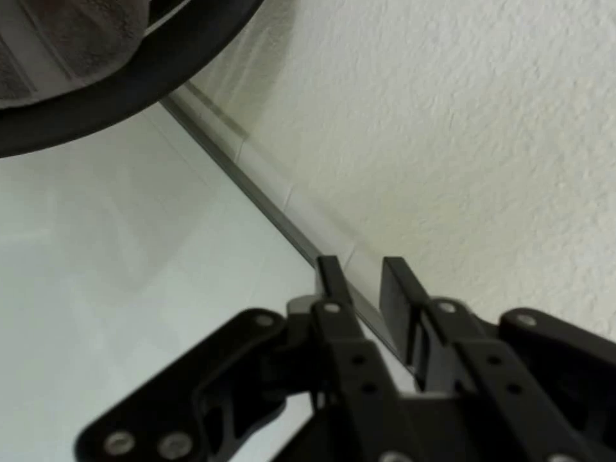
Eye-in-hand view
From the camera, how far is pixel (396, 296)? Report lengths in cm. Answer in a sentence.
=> The camera is 16 cm from pixel (396, 296).
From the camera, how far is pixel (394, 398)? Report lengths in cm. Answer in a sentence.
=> The camera is 9 cm from pixel (394, 398).
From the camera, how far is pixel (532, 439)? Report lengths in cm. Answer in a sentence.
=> The camera is 8 cm from pixel (532, 439).
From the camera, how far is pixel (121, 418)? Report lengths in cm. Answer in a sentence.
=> The camera is 9 cm from pixel (121, 418).
